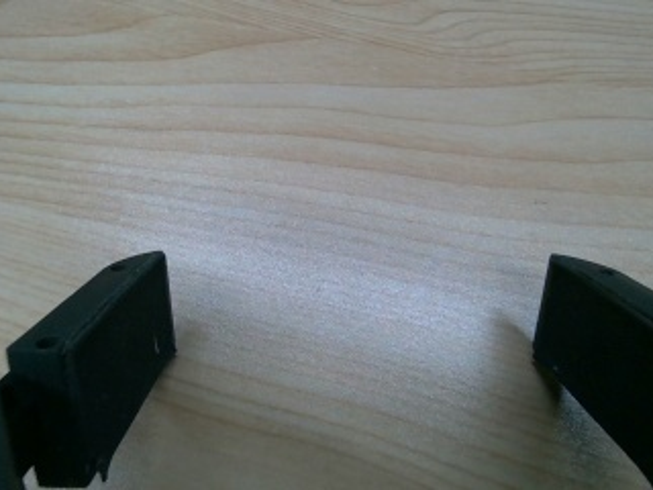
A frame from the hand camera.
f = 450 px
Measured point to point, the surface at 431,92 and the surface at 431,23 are 3 cm apart.
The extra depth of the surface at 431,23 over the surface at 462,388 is 6 cm.
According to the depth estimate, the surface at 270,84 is 14 cm from the camera.
